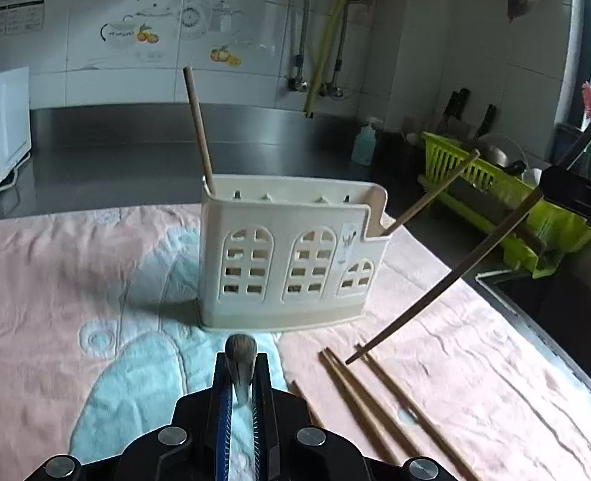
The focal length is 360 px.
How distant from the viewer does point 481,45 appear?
0.994 metres

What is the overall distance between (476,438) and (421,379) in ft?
0.295

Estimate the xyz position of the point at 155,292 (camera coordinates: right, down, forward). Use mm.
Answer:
(-158, 58, 389)

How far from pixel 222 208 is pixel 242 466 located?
0.204 m

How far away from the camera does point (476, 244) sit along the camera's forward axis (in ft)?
2.536

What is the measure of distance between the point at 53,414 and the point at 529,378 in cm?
52.5

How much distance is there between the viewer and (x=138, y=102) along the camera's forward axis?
958 millimetres

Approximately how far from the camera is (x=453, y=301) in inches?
19.35

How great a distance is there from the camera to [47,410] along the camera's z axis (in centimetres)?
22.0

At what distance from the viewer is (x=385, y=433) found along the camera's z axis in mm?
283

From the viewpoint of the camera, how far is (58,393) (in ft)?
0.783

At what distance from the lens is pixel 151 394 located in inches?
10.62

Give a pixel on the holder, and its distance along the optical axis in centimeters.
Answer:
(291, 268), 34.1 centimeters

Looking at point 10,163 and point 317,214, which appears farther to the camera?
point 10,163

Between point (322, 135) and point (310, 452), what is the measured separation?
49.92 inches

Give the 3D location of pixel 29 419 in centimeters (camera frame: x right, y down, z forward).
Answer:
(-20.7, 14.0, 20.6)

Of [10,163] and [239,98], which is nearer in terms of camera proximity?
[10,163]

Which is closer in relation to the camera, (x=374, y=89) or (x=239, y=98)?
(x=239, y=98)

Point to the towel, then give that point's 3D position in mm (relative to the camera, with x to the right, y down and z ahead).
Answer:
(16, 339), at (-270, 93, 270)
